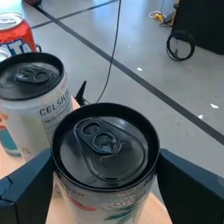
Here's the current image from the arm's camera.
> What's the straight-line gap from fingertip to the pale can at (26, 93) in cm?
7.2 centimetres
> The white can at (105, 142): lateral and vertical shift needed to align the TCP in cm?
Left by 0.1 centimetres, then up by 0.7 centimetres
